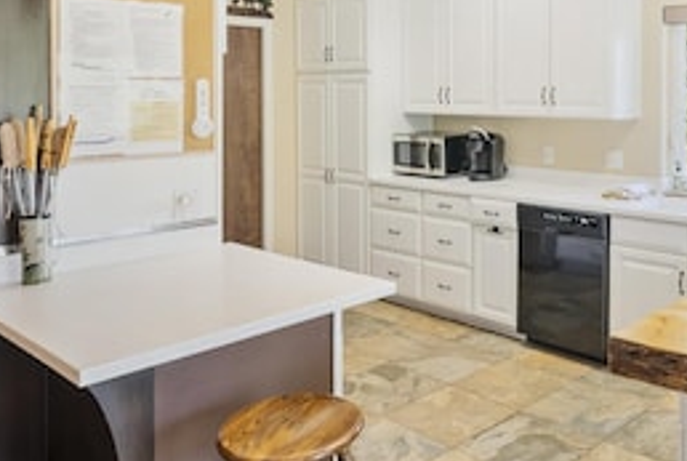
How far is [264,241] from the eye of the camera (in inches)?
224

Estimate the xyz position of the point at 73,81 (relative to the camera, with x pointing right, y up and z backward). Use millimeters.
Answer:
(-900, 538, -2613)

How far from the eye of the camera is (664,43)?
3.81m

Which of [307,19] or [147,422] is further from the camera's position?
[307,19]

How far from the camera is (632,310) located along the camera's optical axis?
3622 millimetres

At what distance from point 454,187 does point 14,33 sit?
2739mm

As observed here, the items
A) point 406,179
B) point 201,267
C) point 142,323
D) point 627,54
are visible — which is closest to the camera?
point 142,323

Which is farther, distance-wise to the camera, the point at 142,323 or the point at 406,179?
the point at 406,179

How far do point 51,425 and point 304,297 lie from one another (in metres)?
1.04

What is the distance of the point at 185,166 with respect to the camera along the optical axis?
2867 mm

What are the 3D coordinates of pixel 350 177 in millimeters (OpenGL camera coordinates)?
(81, 411, -5237)

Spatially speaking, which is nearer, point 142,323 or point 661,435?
point 142,323

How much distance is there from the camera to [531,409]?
3400 millimetres

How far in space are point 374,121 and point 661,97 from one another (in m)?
2.04

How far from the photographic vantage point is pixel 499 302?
4.30m

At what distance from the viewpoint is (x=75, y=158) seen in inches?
105

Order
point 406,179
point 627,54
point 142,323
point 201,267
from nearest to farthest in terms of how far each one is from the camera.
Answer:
point 142,323 → point 201,267 → point 627,54 → point 406,179

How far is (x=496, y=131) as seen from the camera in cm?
489

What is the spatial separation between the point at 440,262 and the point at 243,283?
2452mm

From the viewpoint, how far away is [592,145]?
4.31m

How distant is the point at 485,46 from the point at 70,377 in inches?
135

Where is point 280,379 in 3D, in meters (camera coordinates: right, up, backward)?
(-0.16, -0.43, -2.33)

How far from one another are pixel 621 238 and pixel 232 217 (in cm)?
295
